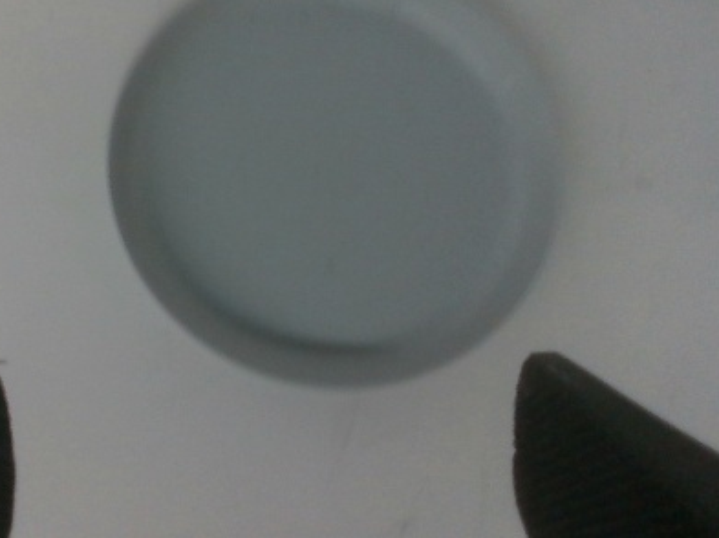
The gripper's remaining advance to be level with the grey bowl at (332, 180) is 0.221 m.
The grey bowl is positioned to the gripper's right.
